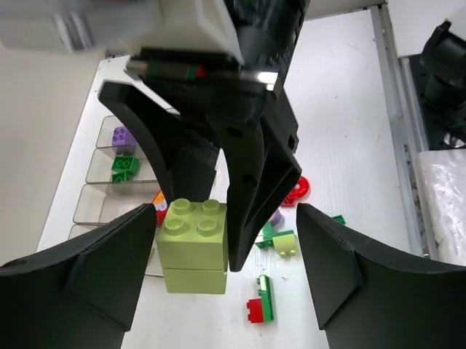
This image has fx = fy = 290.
Operator: In OpenGL-style texture coordinates with v = 0 at the bottom of the image, which has the greater v, the red lego @ column 255, row 305 or the green brick @ column 191, row 239?
Robot: the green brick
Operator: Would the red lego @ column 255, row 305 have a smaller row number than the green brick @ column 191, row 239 in an image array where row 0 is the top?
Robot: no
Operator: If a second camera were placed far out along the first camera's view direction, facing back at it, which object would it see as more distant, the red lego @ column 255, row 305 or the green brick @ column 191, row 239?
Robot: the green brick
